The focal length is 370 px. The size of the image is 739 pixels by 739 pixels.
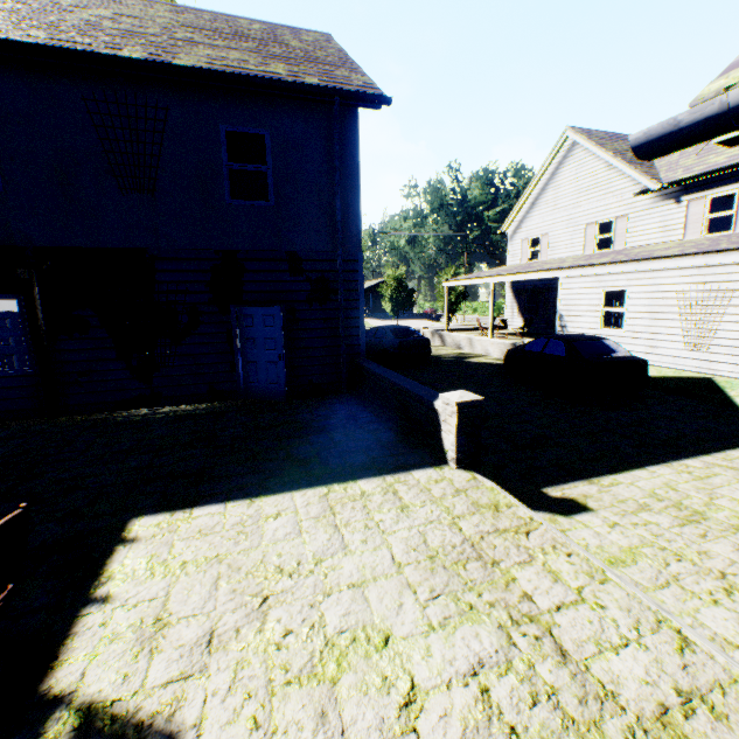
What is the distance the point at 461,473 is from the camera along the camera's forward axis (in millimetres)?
5010

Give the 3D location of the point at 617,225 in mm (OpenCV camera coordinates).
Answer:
(12188, -7089, 18416)

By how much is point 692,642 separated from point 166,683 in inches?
135

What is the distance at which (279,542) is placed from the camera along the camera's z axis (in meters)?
3.65

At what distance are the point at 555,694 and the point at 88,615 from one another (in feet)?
10.8

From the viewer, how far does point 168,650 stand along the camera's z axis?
2.54m

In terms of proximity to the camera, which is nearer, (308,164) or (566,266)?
(308,164)

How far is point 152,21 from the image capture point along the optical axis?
31.0 feet

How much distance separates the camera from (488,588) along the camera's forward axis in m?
3.02

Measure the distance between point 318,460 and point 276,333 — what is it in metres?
3.95

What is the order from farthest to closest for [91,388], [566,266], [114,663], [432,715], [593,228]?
1. [593,228]
2. [566,266]
3. [91,388]
4. [114,663]
5. [432,715]

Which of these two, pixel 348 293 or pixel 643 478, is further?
pixel 348 293

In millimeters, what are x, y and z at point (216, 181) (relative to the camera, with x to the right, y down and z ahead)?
(-3343, -4103, 8119)

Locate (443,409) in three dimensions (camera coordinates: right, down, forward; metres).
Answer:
(1.04, 0.56, 5.32)

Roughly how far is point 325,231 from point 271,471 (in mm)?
6081

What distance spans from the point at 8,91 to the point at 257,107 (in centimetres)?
444

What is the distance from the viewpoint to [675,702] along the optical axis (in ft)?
7.08

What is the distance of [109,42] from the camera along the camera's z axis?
24.6 feet

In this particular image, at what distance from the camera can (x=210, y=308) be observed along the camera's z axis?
8.51 metres

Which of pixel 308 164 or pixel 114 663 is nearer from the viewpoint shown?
pixel 114 663

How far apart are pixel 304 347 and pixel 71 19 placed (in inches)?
346

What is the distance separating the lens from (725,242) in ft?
38.4

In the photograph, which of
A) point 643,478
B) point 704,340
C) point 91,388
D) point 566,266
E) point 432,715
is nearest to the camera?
point 432,715
